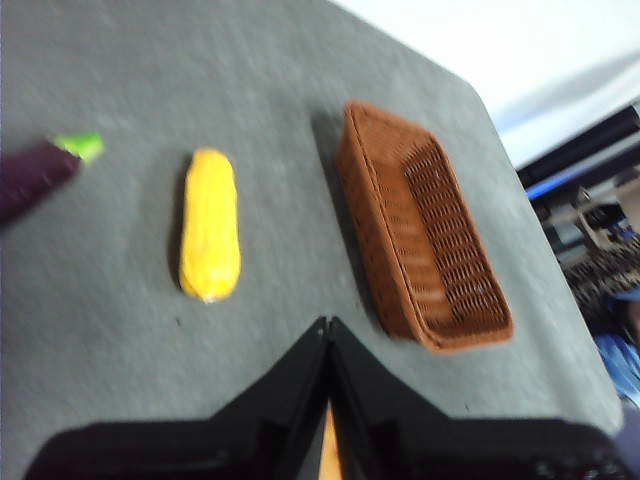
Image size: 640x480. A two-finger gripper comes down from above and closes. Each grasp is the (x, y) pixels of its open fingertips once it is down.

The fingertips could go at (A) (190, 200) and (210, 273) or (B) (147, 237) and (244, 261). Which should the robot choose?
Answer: B

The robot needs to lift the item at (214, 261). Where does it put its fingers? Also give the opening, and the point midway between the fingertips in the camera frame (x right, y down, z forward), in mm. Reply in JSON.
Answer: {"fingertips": [[151, 217], [241, 227]], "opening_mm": 78, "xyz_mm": [-100, -14, 358]}

